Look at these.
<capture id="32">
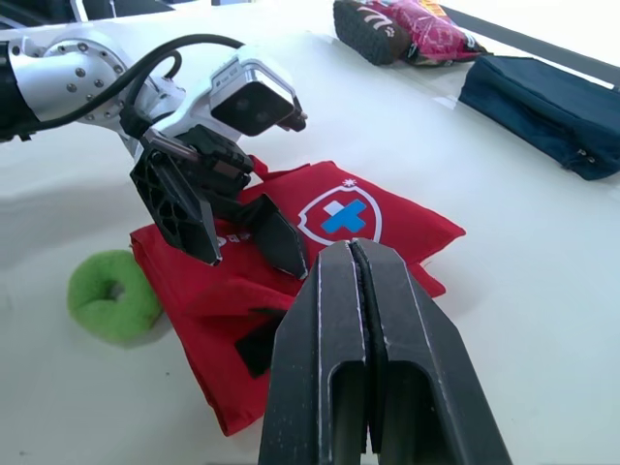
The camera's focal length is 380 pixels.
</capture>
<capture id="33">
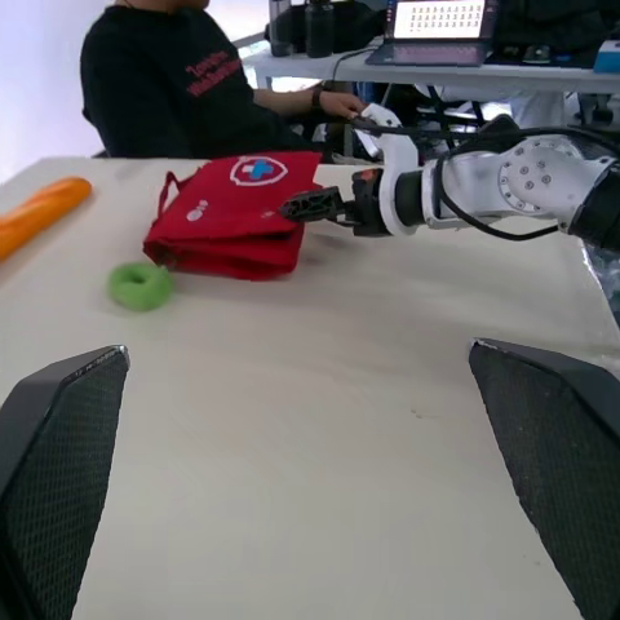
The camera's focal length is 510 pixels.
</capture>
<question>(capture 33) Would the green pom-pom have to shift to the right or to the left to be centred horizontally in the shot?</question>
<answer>Right</answer>
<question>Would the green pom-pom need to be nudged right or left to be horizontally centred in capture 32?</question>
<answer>Right</answer>
